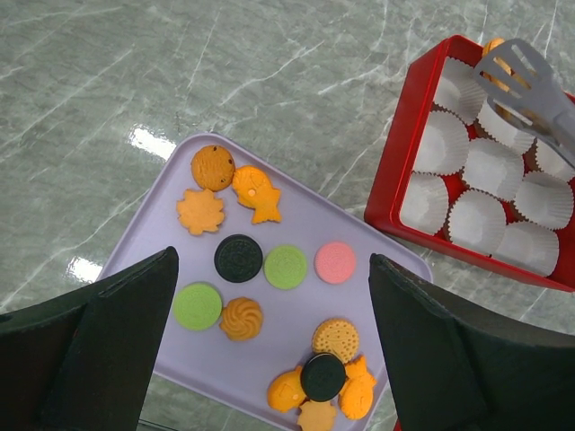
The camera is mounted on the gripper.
(1) Is the end effector's horizontal position to the right of the black cookie seen at (238,258)? Return a boolean.
Solution: true
(2) Considering only the image's vertical axis, to reach the lilac tray seen at (232,373), which way does the black cookie seen at (238,258) need to move?
Solution: down
(3) Along the horizontal axis, does the red box seen at (416,99) sit right of the gripper? Return a boolean.
Solution: true
(4) Which is closer to the gripper's fingertips, the orange swirl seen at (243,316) or the round orange chip cookie seen at (336,337)?
Solution: the orange swirl
(5) To avoid a collision with the lilac tray seen at (232,373), should the gripper sidestep left or right?
Solution: right
